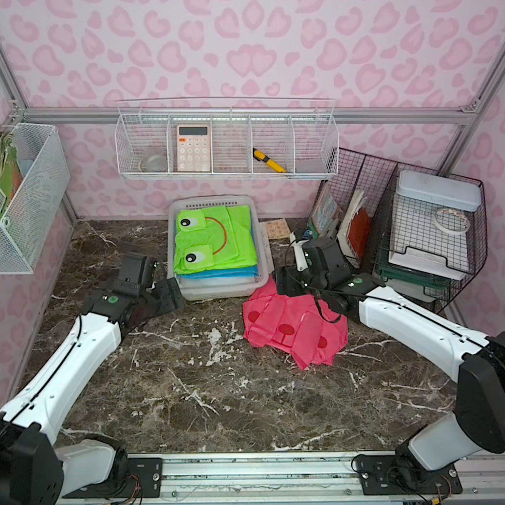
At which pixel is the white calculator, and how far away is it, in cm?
(193, 151), 95.9 cm
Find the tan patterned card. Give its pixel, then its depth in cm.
(276, 229), 119.1 cm
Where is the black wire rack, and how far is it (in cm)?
(423, 229), 91.4 cm
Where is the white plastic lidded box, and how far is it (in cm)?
(425, 236), 89.8 cm
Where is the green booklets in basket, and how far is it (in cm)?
(8, 172), 74.3 cm
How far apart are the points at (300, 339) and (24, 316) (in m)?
0.753
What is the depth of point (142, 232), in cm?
120.6
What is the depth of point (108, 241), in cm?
117.5
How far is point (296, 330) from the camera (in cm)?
94.6
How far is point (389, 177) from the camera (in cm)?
106.9
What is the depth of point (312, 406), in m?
0.843
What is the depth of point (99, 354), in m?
0.528
